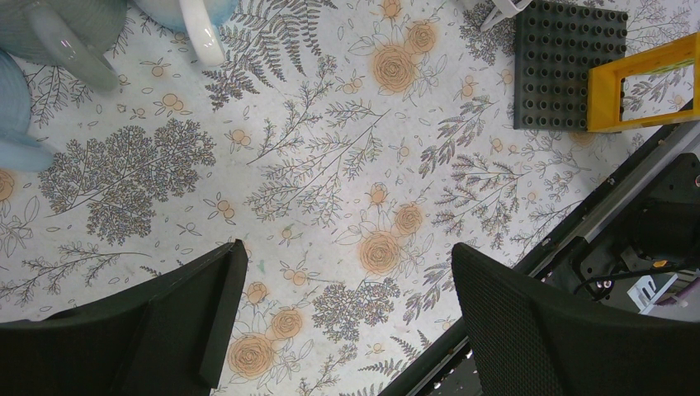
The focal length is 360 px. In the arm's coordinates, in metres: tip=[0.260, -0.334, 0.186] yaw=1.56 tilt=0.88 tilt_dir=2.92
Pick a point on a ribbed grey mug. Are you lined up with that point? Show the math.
Ribbed grey mug: at (57, 32)
Where the gripper would land, going straight down: (301, 219)
Offset right in the picture ≈ -0.149 m
Offset up in the picture ≈ 0.116 m
Picture right, in the arm's axes = (cos(yaw), sin(yaw)) = (cos(1.56), sin(1.56)) = (0.011, 1.000)
Picture up, in the arm's axes = (-sin(yaw), cos(yaw)) = (-1.000, 0.011)
Move = offset right × picture right + offset up × picture up = -0.149 × (0.011, 1.000) + 0.116 × (-1.000, 0.011) = (-0.118, -0.148) m
New position = tip + move = (0.260, -0.334) + (-0.118, -0.148) = (0.142, -0.482) m
Distance to move = √((-0.118)² + (-0.148)²) = 0.189 m
Lined up (within 0.02 m)? 0.189 ≥ 0.02, so no
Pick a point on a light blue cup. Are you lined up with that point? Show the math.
Light blue cup: at (25, 156)
Where the gripper would land, going straight down: (301, 219)
Offset right in the picture ≈ -0.181 m
Offset up in the picture ≈ 0.047 m
Picture right, in the arm's axes = (cos(yaw), sin(yaw)) = (cos(1.56), sin(1.56)) = (0.011, 1.000)
Picture up, in the arm's axes = (-sin(yaw), cos(yaw)) = (-1.000, 0.011)
Move = offset right × picture right + offset up × picture up = -0.181 × (0.011, 1.000) + 0.047 × (-1.000, 0.011) = (-0.049, -0.180) m
New position = tip + move = (0.260, -0.334) + (-0.049, -0.180) = (0.211, -0.514) m
Distance to move = √((-0.049)² + (-0.180)²) = 0.187 m
Lined up (within 0.02 m)? 0.187 ≥ 0.02, so no
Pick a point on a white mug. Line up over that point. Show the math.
White mug: at (183, 16)
Where the gripper would land, going straight down: (301, 219)
Offset right in the picture ≈ -0.080 m
Offset up in the picture ≈ 0.132 m
Picture right, in the arm's axes = (cos(yaw), sin(yaw)) = (cos(1.56), sin(1.56)) = (0.011, 1.000)
Picture up, in the arm's axes = (-sin(yaw), cos(yaw)) = (-1.000, 0.011)
Move = offset right × picture right + offset up × picture up = -0.080 × (0.011, 1.000) + 0.132 × (-1.000, 0.011) = (-0.133, -0.079) m
New position = tip + move = (0.260, -0.334) + (-0.133, -0.079) = (0.127, -0.413) m
Distance to move = √((-0.133)² + (-0.079)²) = 0.155 m
Lined up before moving (within 0.02 m)? 0.155 ≥ 0.02, so no
